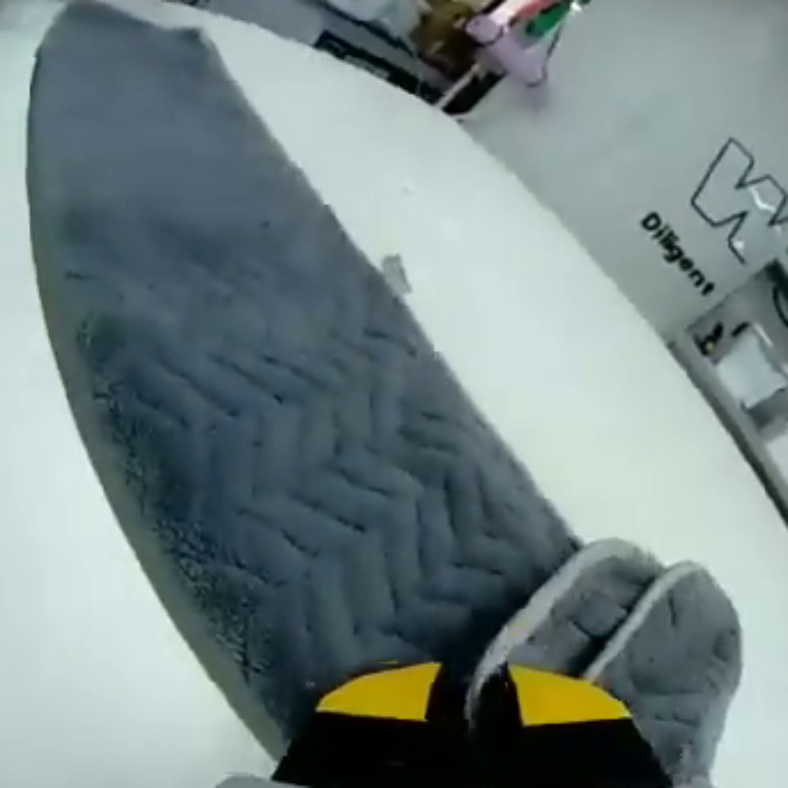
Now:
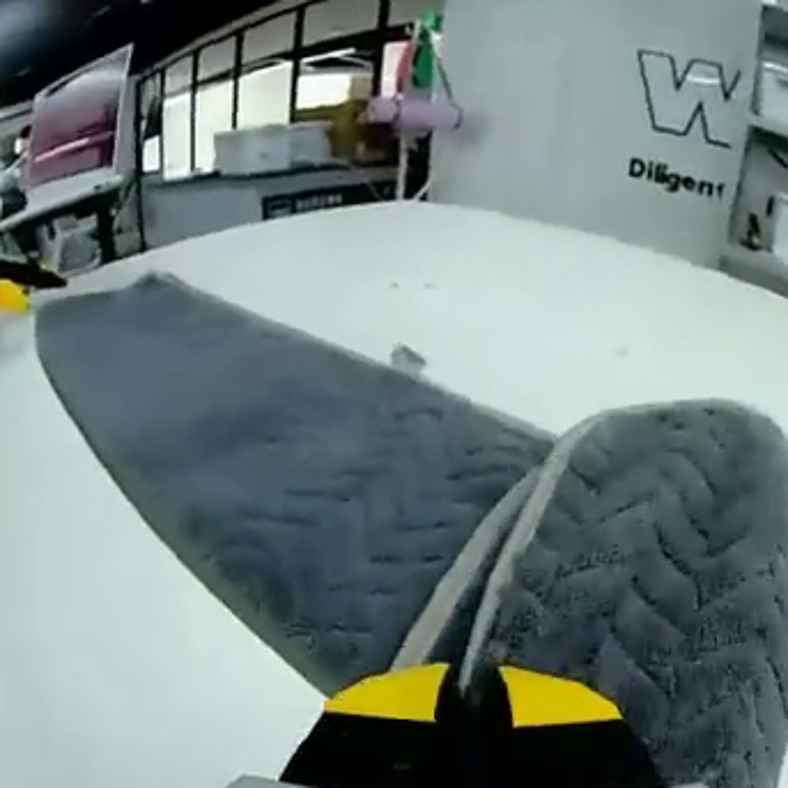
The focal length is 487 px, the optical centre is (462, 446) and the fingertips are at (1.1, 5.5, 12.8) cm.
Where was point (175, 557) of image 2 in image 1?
[56, 365]
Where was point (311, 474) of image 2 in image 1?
[248, 347]
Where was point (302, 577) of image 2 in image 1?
[208, 479]
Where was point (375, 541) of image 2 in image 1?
[304, 474]
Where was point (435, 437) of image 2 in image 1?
[398, 378]
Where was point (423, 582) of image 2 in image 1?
[347, 552]
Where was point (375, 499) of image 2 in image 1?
[315, 421]
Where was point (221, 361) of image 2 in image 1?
[213, 162]
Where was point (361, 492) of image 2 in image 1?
[301, 403]
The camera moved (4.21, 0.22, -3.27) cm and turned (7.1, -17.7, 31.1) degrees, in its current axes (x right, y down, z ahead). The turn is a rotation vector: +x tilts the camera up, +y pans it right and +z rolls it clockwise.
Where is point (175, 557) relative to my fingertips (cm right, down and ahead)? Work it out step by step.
In image 1: (56, 365)
Lens distortion: too large to triangulate
Depth ≈ 17.3 cm
Right of the camera ≈ -11.9 cm
Down from the camera ≈ 4.6 cm
From the fingertips = (right, down, depth) − fingertips = (-11.9, 4.6, 17.3) − (1.1, 5.5, 12.8) = (-13.0, -0.9, 4.5) cm
Between the fingers? no
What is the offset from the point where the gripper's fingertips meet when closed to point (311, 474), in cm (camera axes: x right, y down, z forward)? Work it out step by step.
In image 1: (248, 347)
Lens distortion: too large to triangulate
Depth ≈ 21.5 cm
Right of the camera ≈ -6.9 cm
Down from the camera ≈ 1.3 cm
From the fingertips = (right, down, depth) − fingertips = (-6.9, 1.3, 21.5) − (1.1, 5.5, 12.8) = (-8.0, -4.2, 8.7) cm
Between the fingers? no
